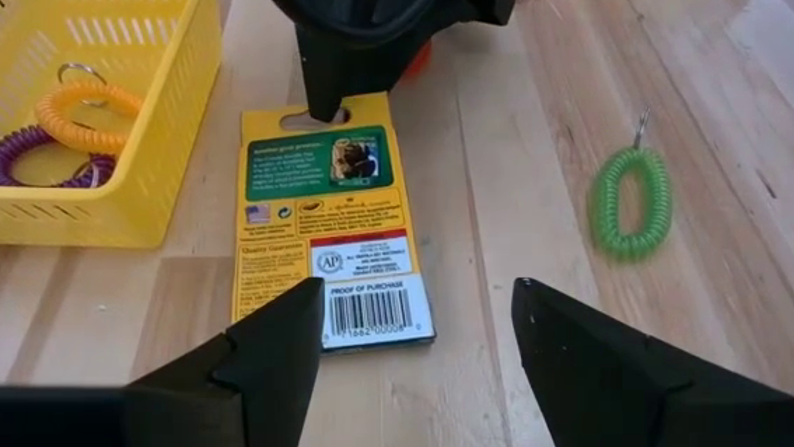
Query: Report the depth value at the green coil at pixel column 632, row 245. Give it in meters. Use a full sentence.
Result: Measured from the camera, the green coil at pixel column 632, row 245 is 0.188 meters away.
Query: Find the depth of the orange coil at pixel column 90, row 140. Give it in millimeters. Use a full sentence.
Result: From where the picture was taken, the orange coil at pixel column 90, row 140 is about 197 millimeters away.
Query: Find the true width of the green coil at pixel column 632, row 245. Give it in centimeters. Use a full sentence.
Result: Width-wise, the green coil at pixel column 632, row 245 comes in at 3.5 centimeters.
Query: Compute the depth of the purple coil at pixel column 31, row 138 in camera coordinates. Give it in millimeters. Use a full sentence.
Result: From the viewpoint of this photo, the purple coil at pixel column 31, row 138 is 207 millimeters away.
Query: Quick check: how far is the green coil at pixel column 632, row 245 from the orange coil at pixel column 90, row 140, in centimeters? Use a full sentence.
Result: The 3D distance between the green coil at pixel column 632, row 245 and the orange coil at pixel column 90, row 140 comes to 23.6 centimeters.
